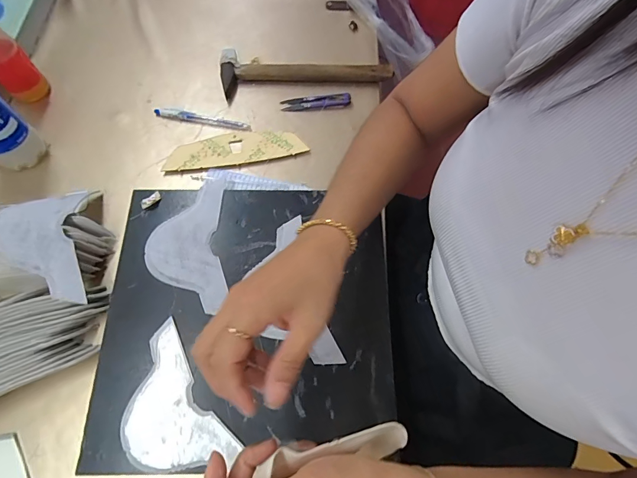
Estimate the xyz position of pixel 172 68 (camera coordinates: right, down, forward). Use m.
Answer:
(-0.222, -0.258, 0.571)

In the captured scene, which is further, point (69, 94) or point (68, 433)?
point (69, 94)

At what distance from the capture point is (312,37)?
0.598 meters

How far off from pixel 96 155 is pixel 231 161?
0.607 feet

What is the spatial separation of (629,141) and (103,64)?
651 millimetres

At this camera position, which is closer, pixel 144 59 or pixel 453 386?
pixel 453 386

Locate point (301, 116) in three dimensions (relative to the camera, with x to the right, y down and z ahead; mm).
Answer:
(-24, -175, 538)

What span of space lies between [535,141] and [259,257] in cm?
29.6

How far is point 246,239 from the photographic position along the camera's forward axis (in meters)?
0.440

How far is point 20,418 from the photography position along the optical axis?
1.241ft

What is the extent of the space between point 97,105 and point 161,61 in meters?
0.120

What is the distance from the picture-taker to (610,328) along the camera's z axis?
0.206 metres

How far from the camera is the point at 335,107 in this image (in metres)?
0.543

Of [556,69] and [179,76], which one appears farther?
[179,76]

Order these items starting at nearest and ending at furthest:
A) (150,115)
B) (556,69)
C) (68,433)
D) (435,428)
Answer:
1. (556,69)
2. (68,433)
3. (435,428)
4. (150,115)

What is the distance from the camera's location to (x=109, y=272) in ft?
1.461

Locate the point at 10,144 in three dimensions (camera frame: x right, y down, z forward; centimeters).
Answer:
(-37.3, -11.4, 45.6)

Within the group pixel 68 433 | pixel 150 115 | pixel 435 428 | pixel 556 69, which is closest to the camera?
pixel 556 69

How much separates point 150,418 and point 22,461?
0.445ft

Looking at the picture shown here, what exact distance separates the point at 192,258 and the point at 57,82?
37.0 centimetres

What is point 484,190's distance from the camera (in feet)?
0.854

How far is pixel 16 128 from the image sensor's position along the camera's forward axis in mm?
447

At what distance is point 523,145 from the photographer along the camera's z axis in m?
0.238
